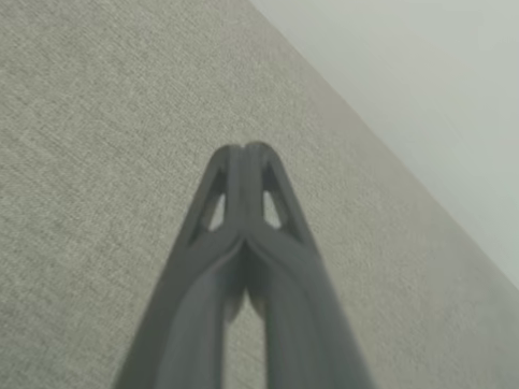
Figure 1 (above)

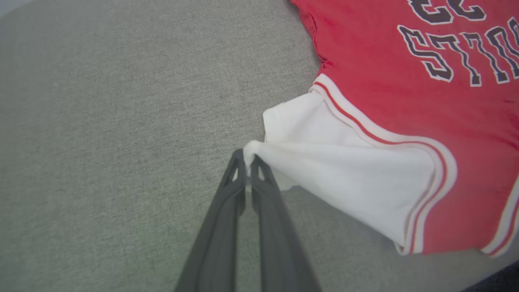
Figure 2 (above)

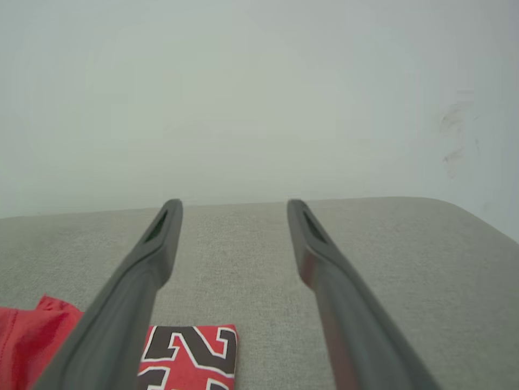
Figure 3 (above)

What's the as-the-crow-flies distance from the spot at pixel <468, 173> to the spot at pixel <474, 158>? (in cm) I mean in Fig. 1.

2.8 centimeters

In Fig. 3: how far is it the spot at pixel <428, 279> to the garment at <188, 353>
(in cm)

26.9 centimeters

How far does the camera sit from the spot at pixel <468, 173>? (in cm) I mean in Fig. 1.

75.4 centimeters

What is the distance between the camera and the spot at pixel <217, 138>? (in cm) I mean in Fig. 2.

15.1 centimeters

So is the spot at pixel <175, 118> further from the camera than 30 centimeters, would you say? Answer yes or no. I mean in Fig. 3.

yes

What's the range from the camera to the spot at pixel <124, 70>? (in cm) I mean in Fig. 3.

58.0 centimeters

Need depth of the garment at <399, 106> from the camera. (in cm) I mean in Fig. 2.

15.6 centimeters

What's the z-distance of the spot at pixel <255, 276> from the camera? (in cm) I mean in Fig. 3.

31.7 centimeters

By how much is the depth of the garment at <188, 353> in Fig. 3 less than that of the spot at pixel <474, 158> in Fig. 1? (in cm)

52.5 centimeters

